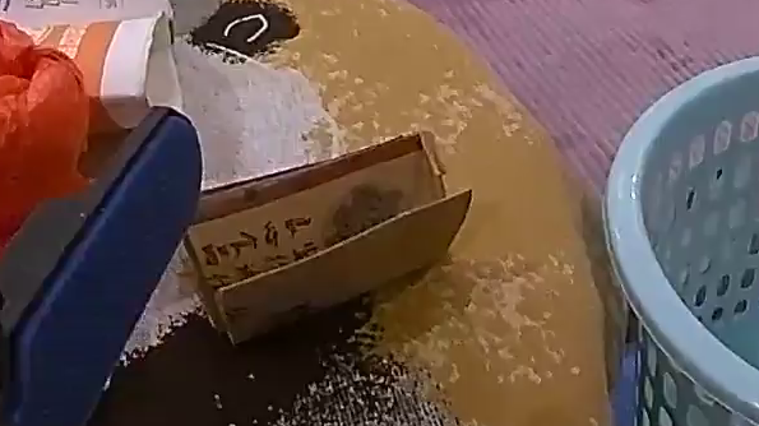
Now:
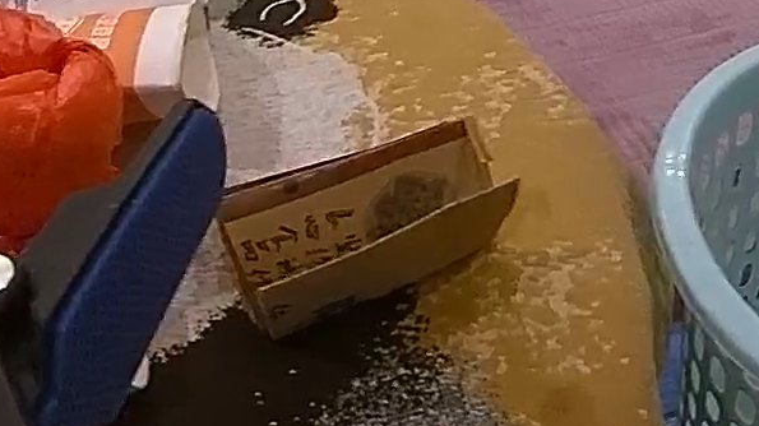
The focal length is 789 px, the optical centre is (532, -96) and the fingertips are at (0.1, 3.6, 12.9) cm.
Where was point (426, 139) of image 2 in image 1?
[383, 152]
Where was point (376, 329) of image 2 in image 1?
[333, 336]
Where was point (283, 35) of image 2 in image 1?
[246, 51]
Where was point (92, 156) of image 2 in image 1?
[60, 162]
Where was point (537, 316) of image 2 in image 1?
[489, 327]
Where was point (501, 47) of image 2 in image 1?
[460, 67]
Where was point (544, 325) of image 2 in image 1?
[495, 335]
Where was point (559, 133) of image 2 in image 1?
[514, 151]
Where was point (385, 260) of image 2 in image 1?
[341, 267]
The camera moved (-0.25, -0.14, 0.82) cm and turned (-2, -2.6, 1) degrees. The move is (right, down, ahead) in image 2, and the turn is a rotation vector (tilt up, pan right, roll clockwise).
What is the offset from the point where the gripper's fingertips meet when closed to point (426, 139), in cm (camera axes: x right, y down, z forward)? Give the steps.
Same point in image 1: (383, 152)
Lens distortion: too large to triangulate
Estimated depth ≈ 22.1 cm
Right of the camera ≈ -3.1 cm
Down from the camera ≈ 6.8 cm
Offset = (right, down, depth) − fingertips = (-3.1, 6.8, 22.1) − (0.1, 3.6, 12.9) = (-3.2, 3.2, 9.2) cm
Would closing now pinch that exact spot? no
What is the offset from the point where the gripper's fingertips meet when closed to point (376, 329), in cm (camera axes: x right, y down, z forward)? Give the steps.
Same point in image 1: (333, 336)
Lens distortion: too large to triangulate
Estimated depth ≈ 20.9 cm
Right of the camera ≈ -4.7 cm
Down from the camera ≈ 12.8 cm
Offset = (right, down, depth) − fingertips = (-4.7, 12.8, 20.9) − (0.1, 3.6, 12.9) = (-4.8, 9.2, 8.0) cm
Would closing now pinch that exact spot? no
